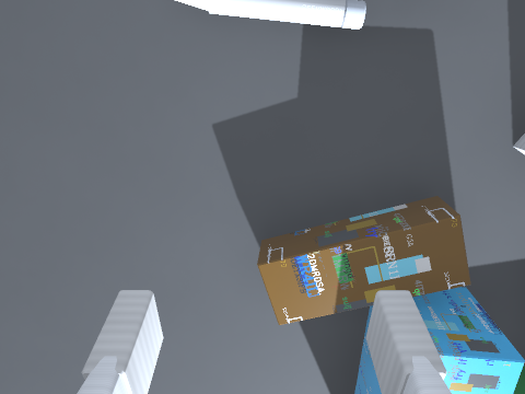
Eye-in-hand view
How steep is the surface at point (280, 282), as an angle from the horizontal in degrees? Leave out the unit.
0

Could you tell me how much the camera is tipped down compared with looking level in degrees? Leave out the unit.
70

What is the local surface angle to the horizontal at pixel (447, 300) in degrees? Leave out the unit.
90

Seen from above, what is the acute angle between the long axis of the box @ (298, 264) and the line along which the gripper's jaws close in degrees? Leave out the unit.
18

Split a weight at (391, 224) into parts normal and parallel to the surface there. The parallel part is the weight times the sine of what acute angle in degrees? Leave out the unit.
90

